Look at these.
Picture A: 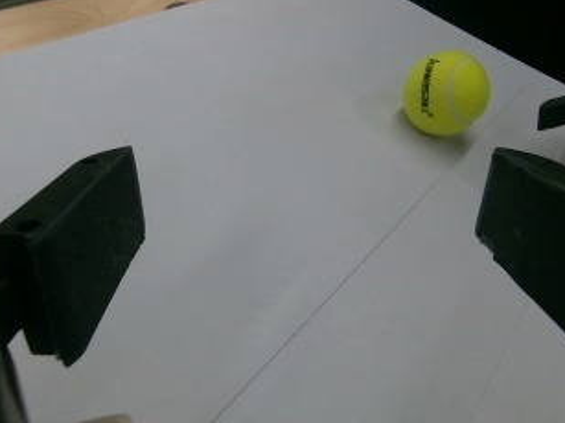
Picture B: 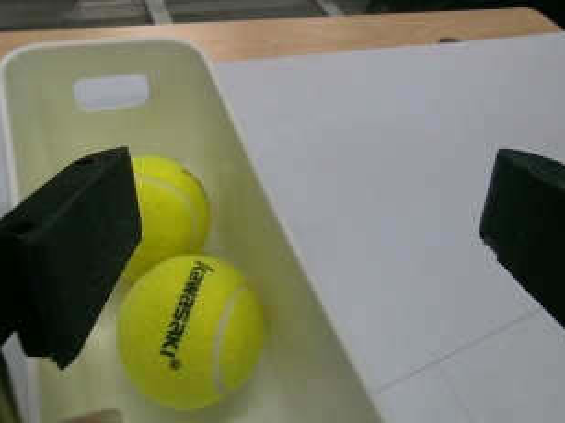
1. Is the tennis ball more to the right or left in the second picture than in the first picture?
left
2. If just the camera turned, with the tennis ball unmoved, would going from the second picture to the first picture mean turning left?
yes
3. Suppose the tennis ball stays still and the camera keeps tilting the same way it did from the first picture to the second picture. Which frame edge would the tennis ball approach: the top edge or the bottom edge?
the bottom edge
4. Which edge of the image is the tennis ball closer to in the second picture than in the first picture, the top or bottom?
bottom
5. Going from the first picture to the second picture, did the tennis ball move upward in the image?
no
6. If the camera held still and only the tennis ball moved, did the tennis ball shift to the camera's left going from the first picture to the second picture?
yes
